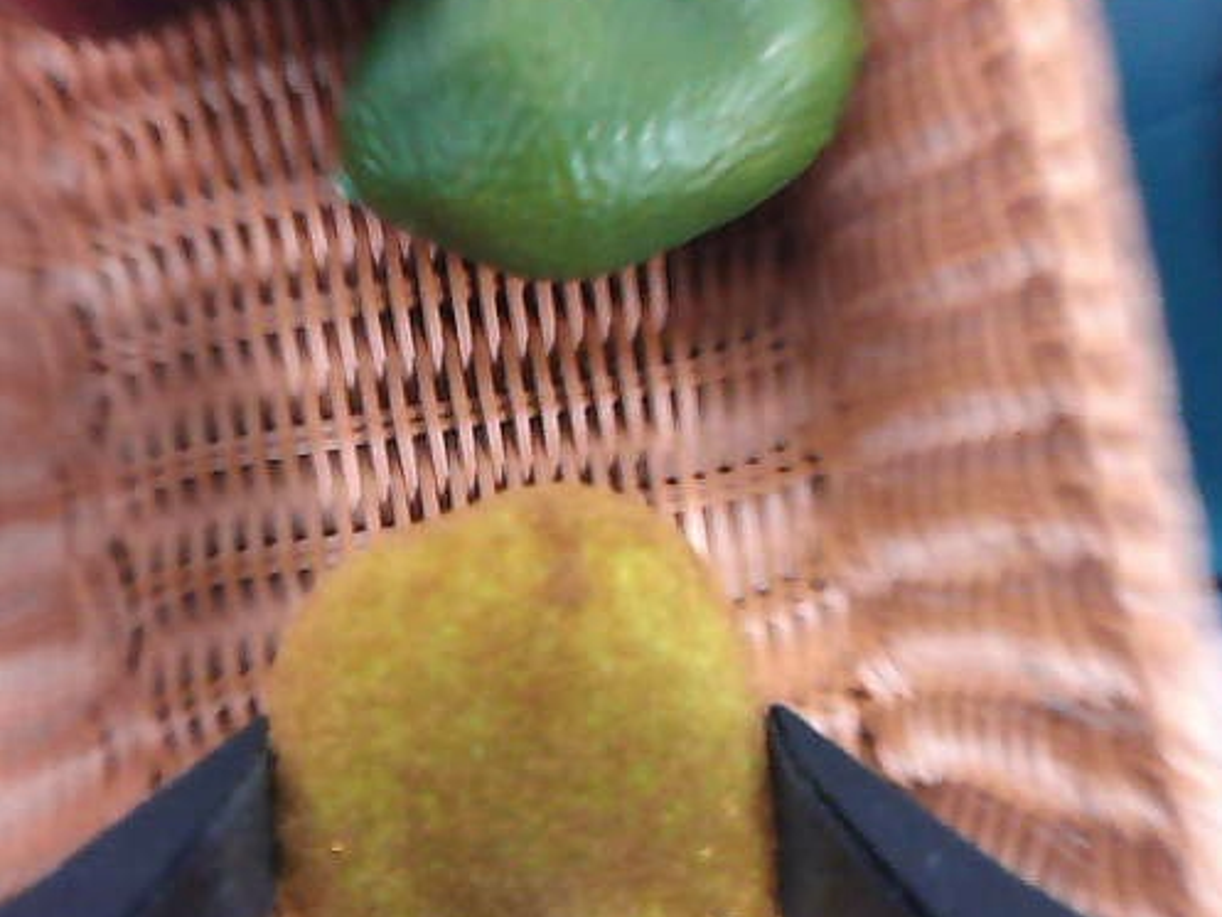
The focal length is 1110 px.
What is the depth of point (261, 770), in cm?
10.9
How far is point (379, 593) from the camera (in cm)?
11.3
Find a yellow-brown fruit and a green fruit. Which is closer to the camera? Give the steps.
Yellow-brown fruit: pixel (520, 785), depth ≈ 10.4 cm
Green fruit: pixel (593, 70), depth ≈ 15.8 cm
Depths: 10.4 < 15.8
Answer: yellow-brown fruit
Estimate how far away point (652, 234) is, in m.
0.173
